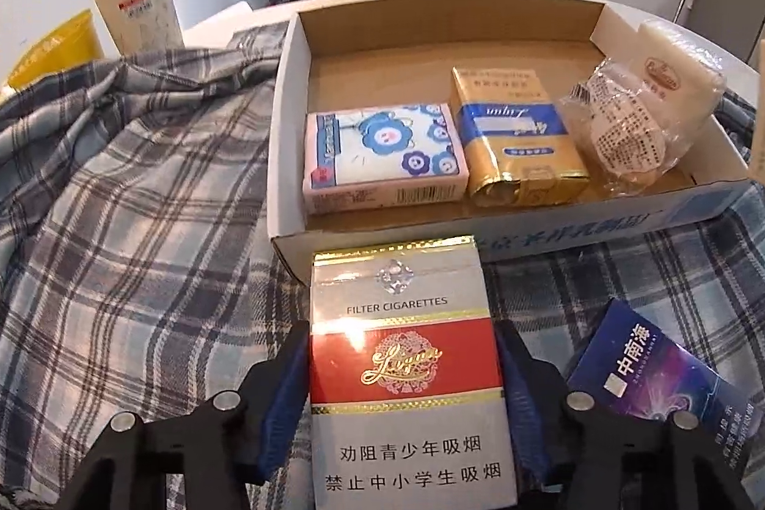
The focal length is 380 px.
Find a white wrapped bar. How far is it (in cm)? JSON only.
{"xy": [677, 75], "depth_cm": 14.1}
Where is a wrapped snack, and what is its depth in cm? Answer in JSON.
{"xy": [616, 129], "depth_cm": 15.0}
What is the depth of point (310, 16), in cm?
21.7
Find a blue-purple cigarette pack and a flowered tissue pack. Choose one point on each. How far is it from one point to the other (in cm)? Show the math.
Blue-purple cigarette pack: pixel (666, 375), depth ~ 10.5 cm
Flowered tissue pack: pixel (381, 158), depth ~ 15.9 cm
Offset across the image ~ 13.5 cm
Depth offset = 15.9 - 10.5 = 5.4 cm
Total distance = sqrt(offset across the image**2 + depth offset**2) = sqrt(13.5**2 + 5.4**2) = 14.5 cm
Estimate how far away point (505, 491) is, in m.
0.079
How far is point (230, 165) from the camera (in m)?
0.197
